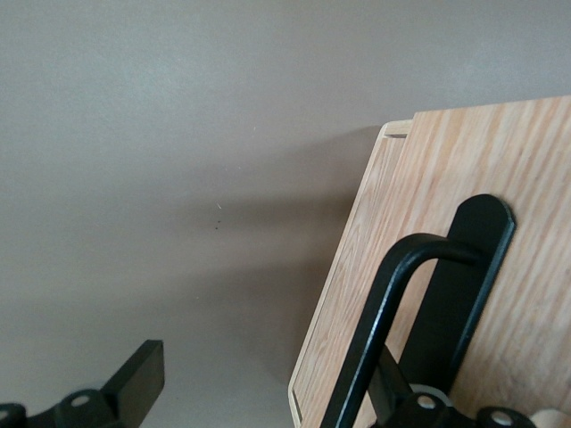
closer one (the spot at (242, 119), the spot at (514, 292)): the spot at (514, 292)
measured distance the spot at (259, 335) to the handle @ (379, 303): 31.0 cm
